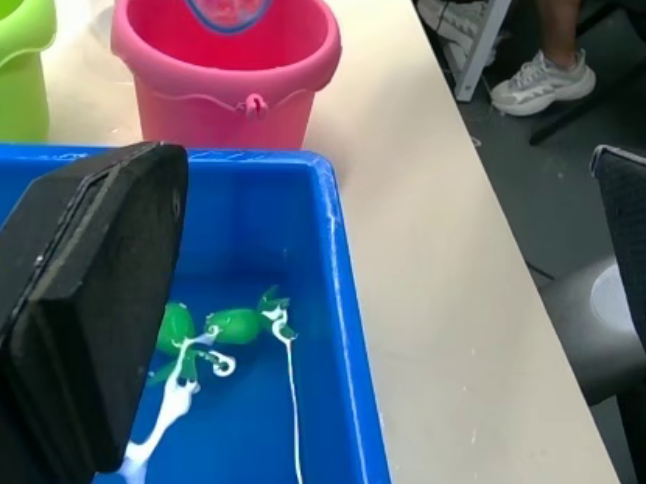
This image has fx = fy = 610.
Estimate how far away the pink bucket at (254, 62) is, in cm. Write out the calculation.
Actual span: about 10.1 cm
Edge pixels: (115, 52), (335, 69)
Apparent span = sqrt((335 - 115)^2 + (69 - 52)^2) = 221 px
Depth = focal length * actual span / apparent span = 610 * 10.1 / 221 = 27.9 cm
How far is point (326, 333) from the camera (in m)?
0.213
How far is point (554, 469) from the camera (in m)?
0.268
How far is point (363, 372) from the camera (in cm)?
19.3
